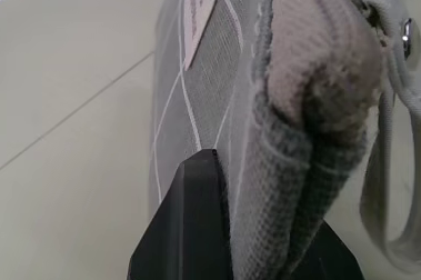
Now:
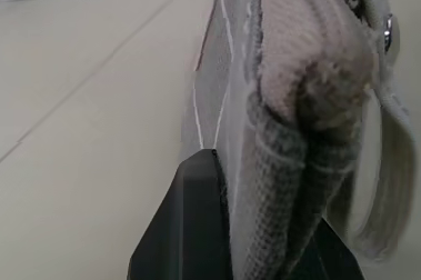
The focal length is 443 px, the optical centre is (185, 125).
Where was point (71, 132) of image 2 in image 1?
hidden
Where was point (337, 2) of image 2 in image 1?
on the gripper
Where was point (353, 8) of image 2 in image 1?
on the gripper
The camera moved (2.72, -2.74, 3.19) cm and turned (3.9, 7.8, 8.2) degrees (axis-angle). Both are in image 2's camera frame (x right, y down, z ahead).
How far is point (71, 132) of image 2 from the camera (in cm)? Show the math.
Same point in image 1: hidden, so can't triangulate
Depth by eye ≈ 25.4 cm
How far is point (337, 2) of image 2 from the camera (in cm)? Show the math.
Same point in image 1: it moves with the camera, so can't triangulate
Depth by eye ≈ 6.2 cm
